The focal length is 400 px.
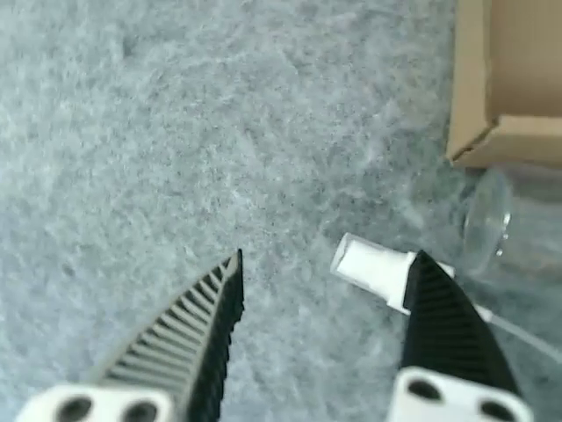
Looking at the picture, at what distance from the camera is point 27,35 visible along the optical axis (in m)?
0.26

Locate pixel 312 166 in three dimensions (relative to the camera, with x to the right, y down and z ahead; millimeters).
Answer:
(17, -27, 212)

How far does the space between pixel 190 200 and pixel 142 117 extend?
5.9 cm

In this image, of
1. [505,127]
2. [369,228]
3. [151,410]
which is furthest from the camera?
[369,228]

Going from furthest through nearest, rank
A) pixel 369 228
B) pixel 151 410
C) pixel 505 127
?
pixel 369 228 > pixel 505 127 > pixel 151 410

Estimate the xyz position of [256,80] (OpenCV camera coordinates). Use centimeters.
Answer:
(-1.3, -7.6, 22.1)

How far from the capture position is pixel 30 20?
0.844 feet

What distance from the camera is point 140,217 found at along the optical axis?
22.8cm

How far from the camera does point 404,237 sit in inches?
7.79

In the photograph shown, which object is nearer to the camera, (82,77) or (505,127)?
(505,127)

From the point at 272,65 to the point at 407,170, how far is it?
0.307 ft

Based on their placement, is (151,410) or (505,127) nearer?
(151,410)

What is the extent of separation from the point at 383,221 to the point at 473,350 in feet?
0.39

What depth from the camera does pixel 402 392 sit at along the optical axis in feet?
0.24

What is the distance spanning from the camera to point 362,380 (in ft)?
0.64

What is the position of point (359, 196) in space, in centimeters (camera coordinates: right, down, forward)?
(4.1, -1.0, 20.5)

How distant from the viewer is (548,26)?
18.7 centimetres

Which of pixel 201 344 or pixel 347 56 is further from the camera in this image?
pixel 347 56

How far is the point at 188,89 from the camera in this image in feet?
0.75

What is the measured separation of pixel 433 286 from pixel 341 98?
13.1 centimetres

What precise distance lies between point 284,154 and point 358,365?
0.377ft

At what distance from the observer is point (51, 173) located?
0.801ft

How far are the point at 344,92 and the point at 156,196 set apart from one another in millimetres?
120
